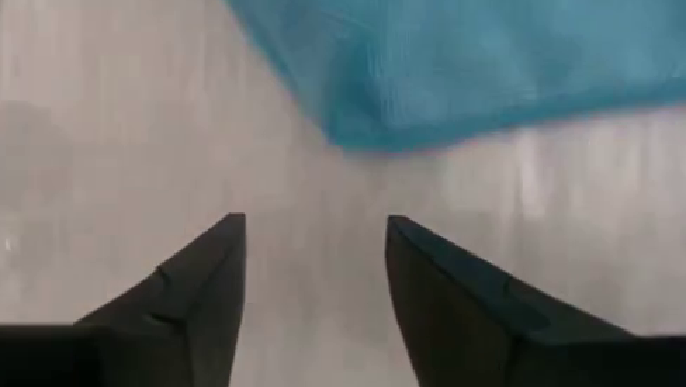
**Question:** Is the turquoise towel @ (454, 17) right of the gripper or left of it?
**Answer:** Should be right.

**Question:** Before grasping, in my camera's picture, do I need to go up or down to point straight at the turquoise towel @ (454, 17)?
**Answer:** Needs to go up.

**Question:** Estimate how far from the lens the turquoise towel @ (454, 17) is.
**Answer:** Looks like 135 millimetres.

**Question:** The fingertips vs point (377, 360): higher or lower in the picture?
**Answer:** In the picture, the fingertips appear higher than point (377, 360).

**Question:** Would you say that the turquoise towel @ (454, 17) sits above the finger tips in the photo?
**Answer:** Yes.

